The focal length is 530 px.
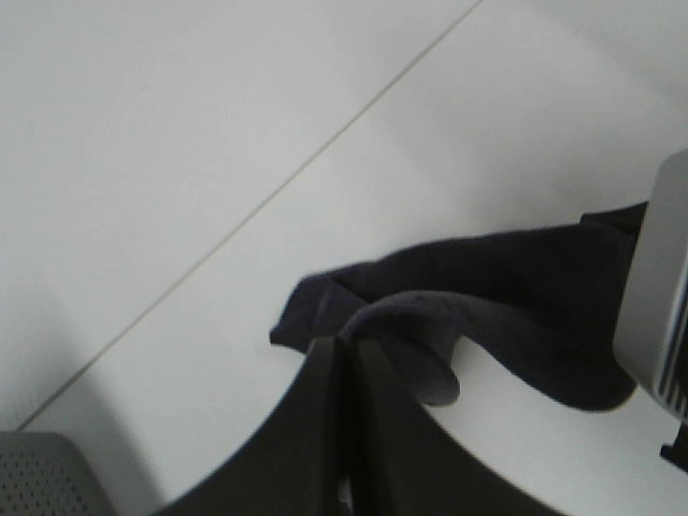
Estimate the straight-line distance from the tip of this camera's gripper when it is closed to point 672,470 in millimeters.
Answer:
326

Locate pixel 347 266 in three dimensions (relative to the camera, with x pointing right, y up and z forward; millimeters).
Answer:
(5, -28, 466)

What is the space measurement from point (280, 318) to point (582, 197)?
0.881ft

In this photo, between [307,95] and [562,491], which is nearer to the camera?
[562,491]

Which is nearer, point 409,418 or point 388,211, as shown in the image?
point 409,418

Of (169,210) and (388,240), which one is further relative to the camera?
(169,210)

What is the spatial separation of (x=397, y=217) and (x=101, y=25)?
50.5 cm

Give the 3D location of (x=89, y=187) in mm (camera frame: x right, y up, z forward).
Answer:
(-295, 55, 625)

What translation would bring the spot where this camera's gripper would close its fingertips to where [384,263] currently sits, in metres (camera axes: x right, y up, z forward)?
(0.035, 0.007, 0.319)

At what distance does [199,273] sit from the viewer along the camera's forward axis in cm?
52.9

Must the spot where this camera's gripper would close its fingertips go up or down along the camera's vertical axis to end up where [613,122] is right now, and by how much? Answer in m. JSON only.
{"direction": "up", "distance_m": 0.118}

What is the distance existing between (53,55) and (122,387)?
47.4 centimetres

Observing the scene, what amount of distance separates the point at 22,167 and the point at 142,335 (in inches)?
12.52

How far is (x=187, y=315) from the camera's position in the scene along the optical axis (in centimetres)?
52.0

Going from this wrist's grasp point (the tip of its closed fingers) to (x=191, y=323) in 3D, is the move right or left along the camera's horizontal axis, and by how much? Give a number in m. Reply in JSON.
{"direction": "left", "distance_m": 0.145}

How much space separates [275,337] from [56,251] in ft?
1.049

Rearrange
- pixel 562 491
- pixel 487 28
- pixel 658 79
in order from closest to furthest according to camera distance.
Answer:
pixel 562 491 → pixel 658 79 → pixel 487 28

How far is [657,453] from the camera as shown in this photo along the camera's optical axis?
0.345m

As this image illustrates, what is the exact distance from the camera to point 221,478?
0.219 feet

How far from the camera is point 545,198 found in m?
0.416

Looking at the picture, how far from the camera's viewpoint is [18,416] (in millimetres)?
567

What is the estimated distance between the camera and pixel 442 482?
0.065 meters

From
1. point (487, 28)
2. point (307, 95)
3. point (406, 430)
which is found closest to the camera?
point (406, 430)

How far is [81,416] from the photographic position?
0.536 metres

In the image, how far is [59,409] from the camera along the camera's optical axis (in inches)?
21.63

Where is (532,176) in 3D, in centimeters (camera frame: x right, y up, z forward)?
(15.2, 4.6, 42.5)

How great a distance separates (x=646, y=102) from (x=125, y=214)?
0.512 metres
